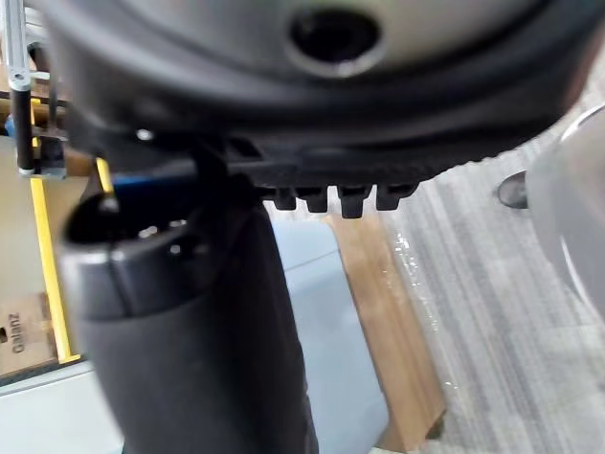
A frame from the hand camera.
From where the camera is, is the point at (593,402) the more distant one compared to the point at (158,329)?
Answer:
yes
From where this photo was taken, how far away is the point at (449,175)? Measure in inches. Roughly is fine.
Answer:
26 inches
Camera-to-point at (344,353) range? Measure in inches. Roughly is fine.
Answer:
25 inches
Checking: how far is the point at (319,203) from my camera right now? Measure in inches. Roughly is fine.
Answer:
5 inches
